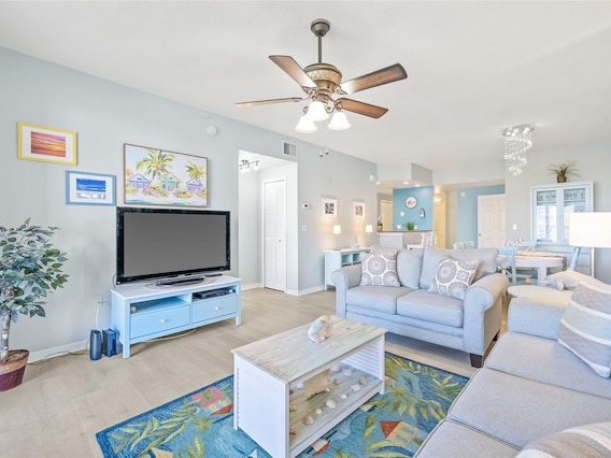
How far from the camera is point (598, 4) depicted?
6.38 ft

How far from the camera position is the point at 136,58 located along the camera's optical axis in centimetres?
262

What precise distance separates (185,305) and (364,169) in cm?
472

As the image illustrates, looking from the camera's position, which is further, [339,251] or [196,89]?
[339,251]

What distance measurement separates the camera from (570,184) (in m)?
5.44

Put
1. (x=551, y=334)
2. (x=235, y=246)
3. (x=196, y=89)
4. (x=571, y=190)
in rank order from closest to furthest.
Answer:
(x=551, y=334) < (x=196, y=89) < (x=235, y=246) < (x=571, y=190)

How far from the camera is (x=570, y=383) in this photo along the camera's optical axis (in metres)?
1.39

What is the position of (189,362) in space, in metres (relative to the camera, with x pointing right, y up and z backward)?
(-0.99, -1.15, -2.61)

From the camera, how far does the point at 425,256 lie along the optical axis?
3362mm

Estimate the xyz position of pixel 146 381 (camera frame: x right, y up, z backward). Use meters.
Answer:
(-1.21, -1.16, -2.32)

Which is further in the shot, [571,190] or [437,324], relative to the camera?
[571,190]

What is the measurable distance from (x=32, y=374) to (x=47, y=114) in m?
2.20

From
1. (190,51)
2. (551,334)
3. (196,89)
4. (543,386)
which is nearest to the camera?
(543,386)

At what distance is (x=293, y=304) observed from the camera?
4.48 metres

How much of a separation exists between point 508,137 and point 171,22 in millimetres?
4762

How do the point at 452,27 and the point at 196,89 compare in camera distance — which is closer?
the point at 452,27

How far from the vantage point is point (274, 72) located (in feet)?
9.10

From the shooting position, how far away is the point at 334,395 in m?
1.96

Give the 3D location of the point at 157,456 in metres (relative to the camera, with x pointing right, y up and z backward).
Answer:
(-0.77, -1.18, -1.58)

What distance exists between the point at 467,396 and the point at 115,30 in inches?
125

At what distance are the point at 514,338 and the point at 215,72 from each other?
10.4ft

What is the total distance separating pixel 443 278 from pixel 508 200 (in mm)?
4545

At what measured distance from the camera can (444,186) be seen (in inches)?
310
